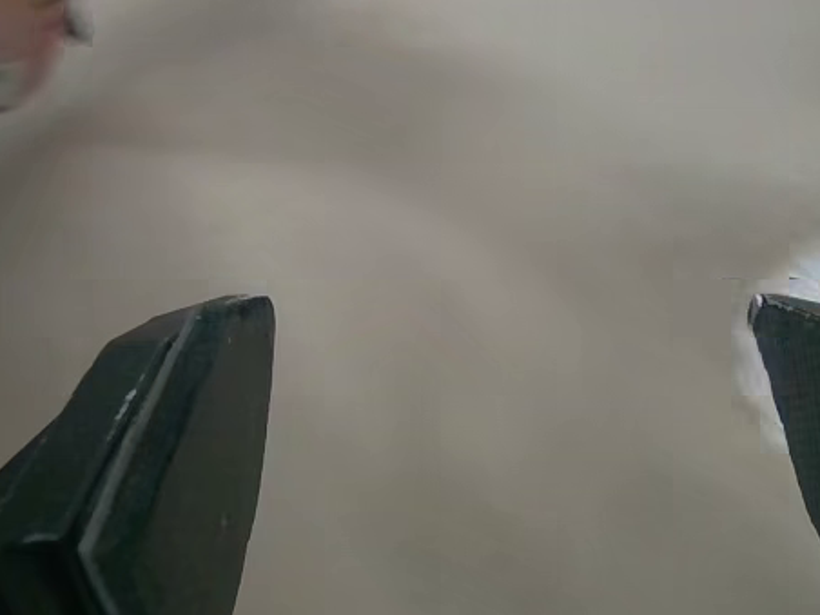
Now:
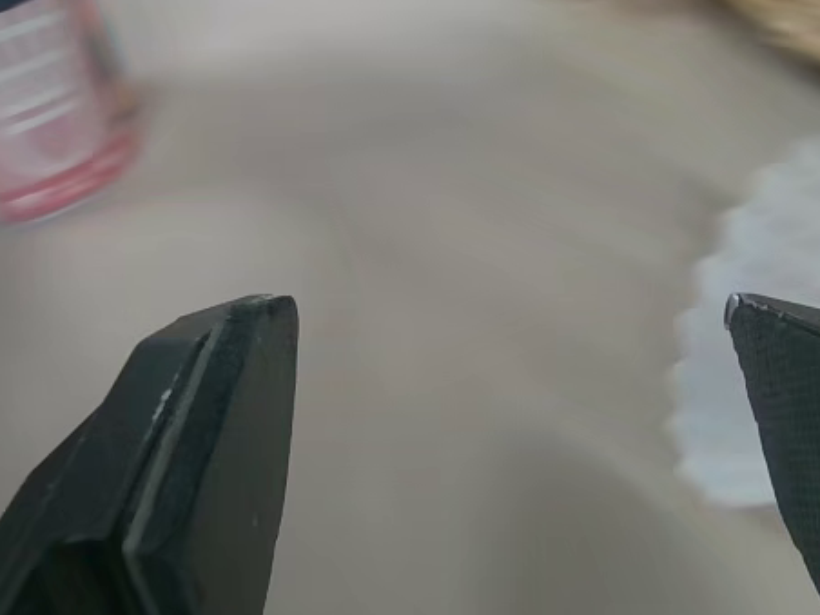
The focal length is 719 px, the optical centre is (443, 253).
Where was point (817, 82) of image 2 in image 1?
out of view
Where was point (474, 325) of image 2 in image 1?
out of view
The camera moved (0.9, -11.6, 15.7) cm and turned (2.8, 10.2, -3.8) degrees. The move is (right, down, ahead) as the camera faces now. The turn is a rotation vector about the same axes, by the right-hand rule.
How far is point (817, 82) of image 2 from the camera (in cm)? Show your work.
Match in image 1: out of view, so can't triangulate
Estimated depth ≈ 22.8 cm
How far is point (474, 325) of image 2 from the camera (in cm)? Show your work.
Match in image 1: out of view, so can't triangulate
Estimated depth ≈ 15.7 cm
